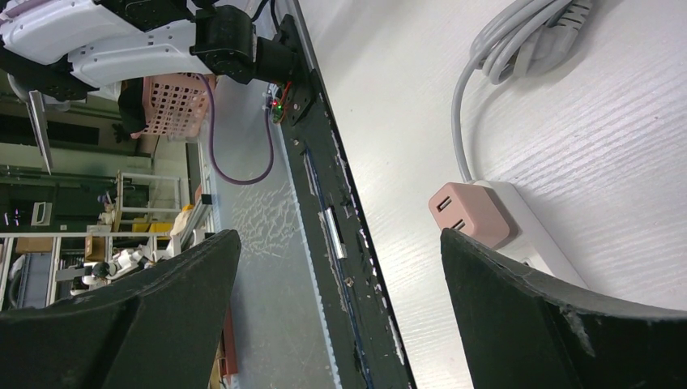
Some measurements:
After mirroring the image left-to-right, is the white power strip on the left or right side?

left

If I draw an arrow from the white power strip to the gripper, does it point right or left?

left

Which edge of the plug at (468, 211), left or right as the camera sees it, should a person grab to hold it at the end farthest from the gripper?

right

